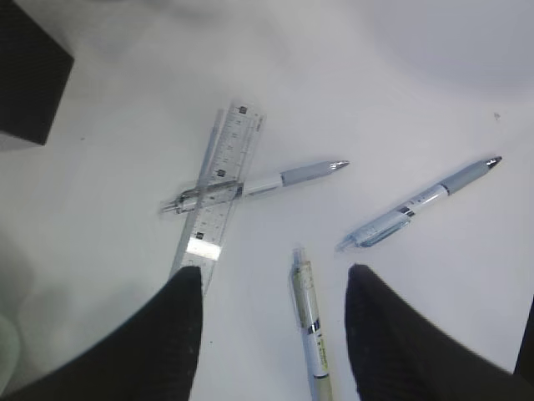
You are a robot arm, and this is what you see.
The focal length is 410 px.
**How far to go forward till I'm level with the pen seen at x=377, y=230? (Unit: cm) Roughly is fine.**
19

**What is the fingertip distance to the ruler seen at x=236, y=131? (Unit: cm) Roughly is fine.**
22

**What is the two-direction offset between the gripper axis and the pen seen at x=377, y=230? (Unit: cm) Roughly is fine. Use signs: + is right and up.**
8, -7

